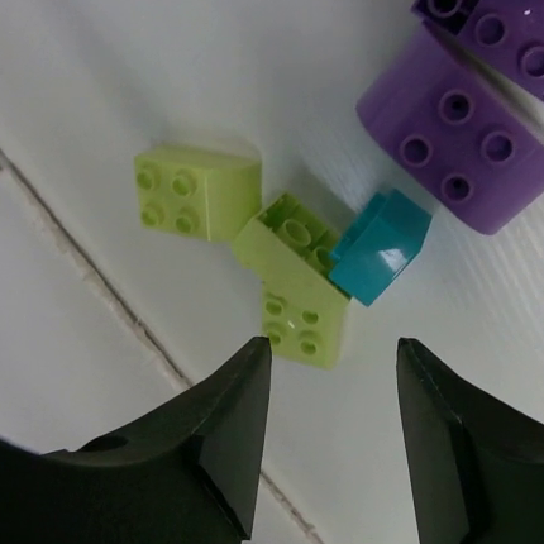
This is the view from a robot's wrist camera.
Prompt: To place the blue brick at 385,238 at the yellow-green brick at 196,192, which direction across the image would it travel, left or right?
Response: left

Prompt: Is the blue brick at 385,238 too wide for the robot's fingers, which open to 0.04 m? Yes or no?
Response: no

